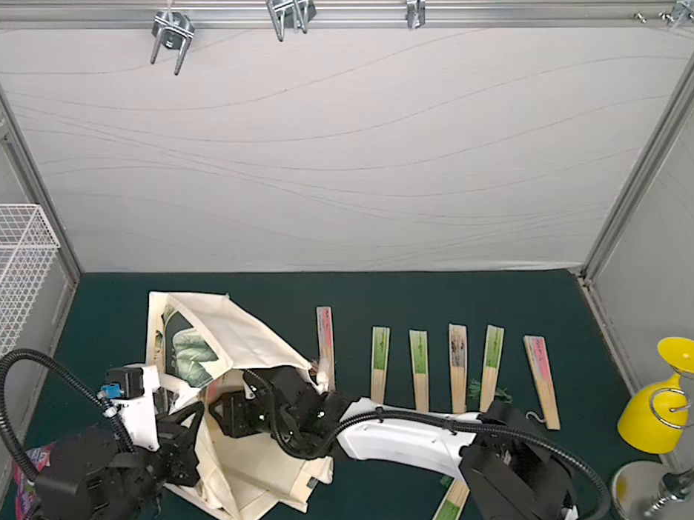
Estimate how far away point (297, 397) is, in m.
0.712
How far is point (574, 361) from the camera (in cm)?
109.1
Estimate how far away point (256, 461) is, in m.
0.835
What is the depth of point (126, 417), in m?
0.569
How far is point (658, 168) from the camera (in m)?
1.041
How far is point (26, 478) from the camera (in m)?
0.463
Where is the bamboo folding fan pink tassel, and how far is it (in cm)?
(456, 335), 112.4 cm
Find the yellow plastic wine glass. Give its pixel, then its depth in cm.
(653, 415), 68.7 cm
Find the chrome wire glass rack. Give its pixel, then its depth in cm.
(675, 514), 88.0 cm
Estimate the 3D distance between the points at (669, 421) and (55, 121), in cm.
107.2
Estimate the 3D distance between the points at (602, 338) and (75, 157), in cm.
112.8
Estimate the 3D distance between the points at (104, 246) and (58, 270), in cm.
12.9
